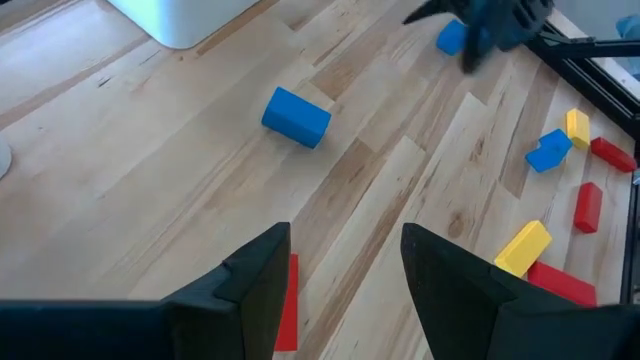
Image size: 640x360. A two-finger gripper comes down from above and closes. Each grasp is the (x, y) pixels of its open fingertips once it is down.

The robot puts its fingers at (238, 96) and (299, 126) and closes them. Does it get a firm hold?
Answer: No

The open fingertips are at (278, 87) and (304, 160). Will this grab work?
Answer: Yes

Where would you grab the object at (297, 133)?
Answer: [[272, 151], [330, 109]]

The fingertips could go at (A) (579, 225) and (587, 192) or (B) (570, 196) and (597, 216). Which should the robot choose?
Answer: B

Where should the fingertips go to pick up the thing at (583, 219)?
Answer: [[567, 191], [600, 224]]

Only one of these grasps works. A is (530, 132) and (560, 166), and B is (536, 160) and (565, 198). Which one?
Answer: A

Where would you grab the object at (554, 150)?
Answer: [[541, 128], [547, 177]]

